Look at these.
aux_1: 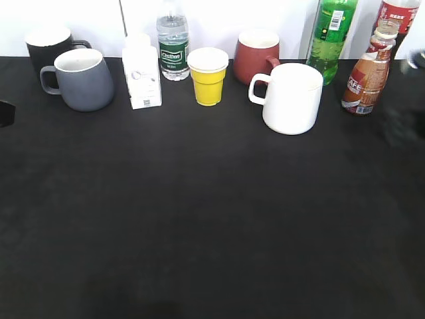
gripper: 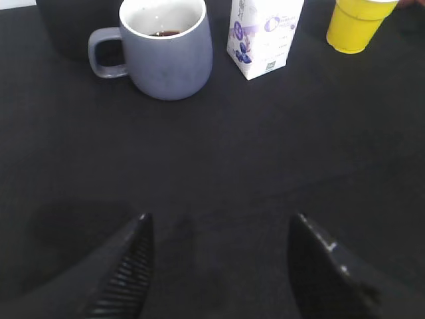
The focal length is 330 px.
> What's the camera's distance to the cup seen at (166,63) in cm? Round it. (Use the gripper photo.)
roughly 29 centimeters
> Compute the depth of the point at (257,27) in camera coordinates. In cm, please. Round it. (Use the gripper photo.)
roughly 30 centimeters
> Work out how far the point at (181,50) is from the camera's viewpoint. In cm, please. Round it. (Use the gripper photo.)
roughly 29 centimeters
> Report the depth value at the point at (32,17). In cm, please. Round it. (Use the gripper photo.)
roughly 41 centimeters
